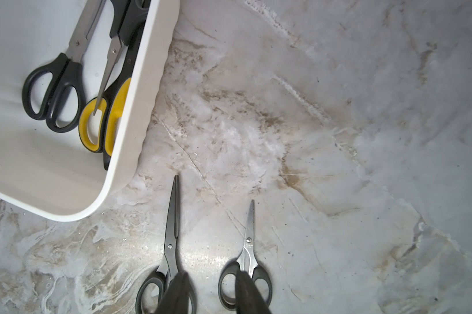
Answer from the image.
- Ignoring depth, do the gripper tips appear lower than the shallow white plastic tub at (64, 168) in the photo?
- Yes.
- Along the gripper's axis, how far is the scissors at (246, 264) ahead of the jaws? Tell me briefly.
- 88 mm or so.
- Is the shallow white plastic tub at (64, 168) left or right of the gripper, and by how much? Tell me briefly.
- About 179 mm left, I think.
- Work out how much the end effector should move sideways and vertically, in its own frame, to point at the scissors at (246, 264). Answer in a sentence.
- Move the gripper 36 mm right and 94 mm down.
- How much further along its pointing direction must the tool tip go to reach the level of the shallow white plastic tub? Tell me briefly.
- Around 144 mm forward.
